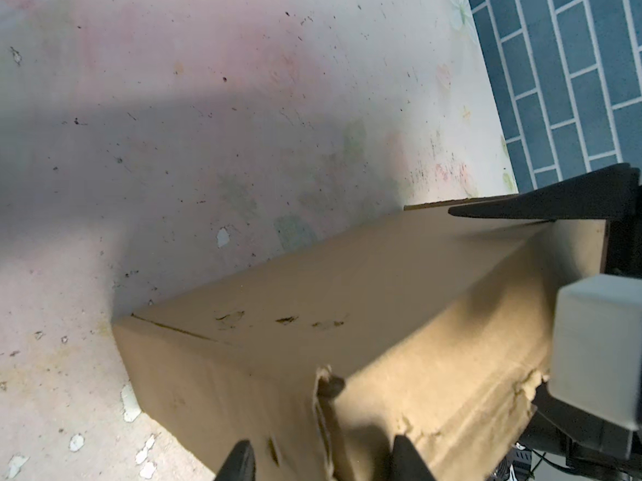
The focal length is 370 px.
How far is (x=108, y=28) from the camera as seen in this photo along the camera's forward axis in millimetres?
216

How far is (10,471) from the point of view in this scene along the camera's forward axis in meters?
0.165

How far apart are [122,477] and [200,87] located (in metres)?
0.223

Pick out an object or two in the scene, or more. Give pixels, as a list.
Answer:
- box [319, 291]

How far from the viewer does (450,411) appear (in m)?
0.110

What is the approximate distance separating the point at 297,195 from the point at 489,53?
0.550 m

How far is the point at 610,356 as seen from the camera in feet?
0.301

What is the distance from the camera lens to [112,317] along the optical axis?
0.653 feet

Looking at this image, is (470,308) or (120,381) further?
(120,381)

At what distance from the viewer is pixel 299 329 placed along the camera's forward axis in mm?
123

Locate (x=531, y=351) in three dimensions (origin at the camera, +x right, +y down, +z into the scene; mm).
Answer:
(85, 42, 149)

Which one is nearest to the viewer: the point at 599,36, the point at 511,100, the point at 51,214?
the point at 51,214

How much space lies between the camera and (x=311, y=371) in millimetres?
91

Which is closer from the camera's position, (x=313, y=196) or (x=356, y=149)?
(x=313, y=196)

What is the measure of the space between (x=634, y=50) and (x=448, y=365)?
650 millimetres

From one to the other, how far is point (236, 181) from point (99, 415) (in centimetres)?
15.3

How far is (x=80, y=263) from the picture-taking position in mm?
192

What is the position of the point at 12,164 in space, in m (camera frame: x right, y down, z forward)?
(-0.151, -0.035, 0.179)
